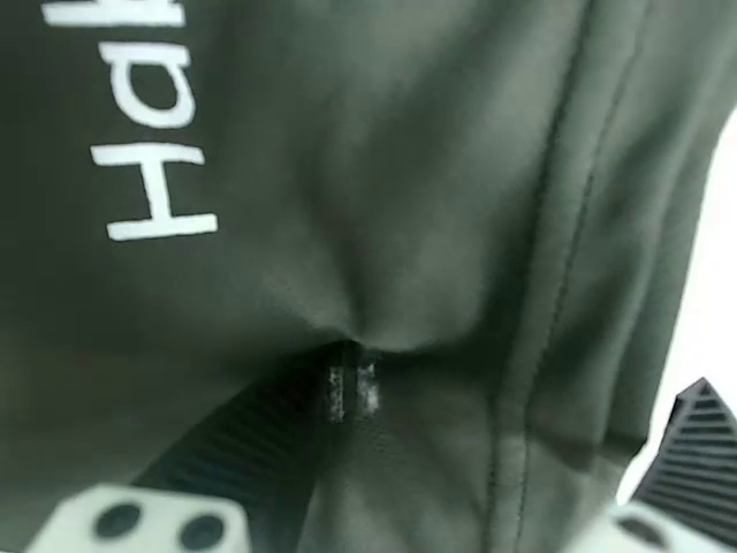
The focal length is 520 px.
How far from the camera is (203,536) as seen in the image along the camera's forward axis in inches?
2.80

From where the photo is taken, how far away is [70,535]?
6.7 cm

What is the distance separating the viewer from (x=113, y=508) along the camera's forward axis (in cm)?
7.1

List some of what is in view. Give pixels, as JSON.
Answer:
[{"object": "black shirt", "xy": [347, 173]}]

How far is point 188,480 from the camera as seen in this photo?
0.269ft
